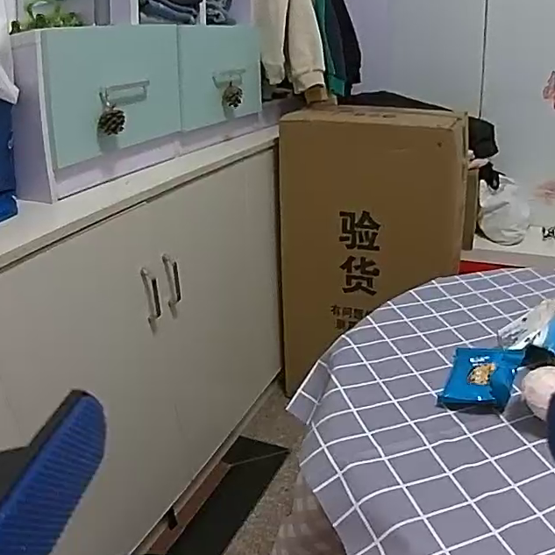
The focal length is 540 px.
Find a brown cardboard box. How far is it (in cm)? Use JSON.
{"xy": [370, 181], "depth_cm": 128.2}
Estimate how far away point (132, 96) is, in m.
0.970
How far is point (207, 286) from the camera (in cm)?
114.4
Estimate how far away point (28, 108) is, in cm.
78.8
